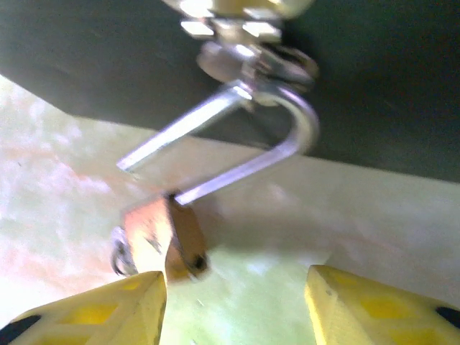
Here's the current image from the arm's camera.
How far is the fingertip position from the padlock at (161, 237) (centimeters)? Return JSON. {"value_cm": 2.9}
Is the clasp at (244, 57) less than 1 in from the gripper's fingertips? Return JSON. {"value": false}
